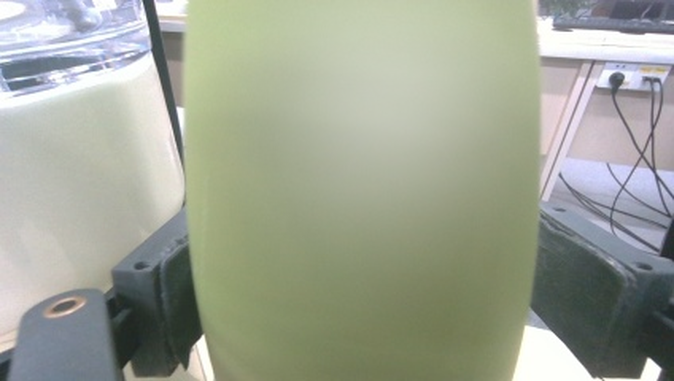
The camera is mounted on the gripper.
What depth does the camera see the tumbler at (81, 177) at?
Depth: 3.1 inches.
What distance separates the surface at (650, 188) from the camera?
Depth: 58.6 inches.
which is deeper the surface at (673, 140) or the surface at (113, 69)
I think the surface at (673, 140).
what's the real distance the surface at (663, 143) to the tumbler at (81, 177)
60.7 inches or so.
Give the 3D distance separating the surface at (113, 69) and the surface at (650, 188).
It comes to 78.6 inches.
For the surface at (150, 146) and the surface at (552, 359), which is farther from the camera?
It would be the surface at (552, 359).
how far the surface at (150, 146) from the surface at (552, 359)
~12.7 inches
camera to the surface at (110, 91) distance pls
About 3.2 inches.
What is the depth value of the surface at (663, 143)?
Its depth is about 44.2 inches.
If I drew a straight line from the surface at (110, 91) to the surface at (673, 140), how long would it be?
Close to 60.8 inches.
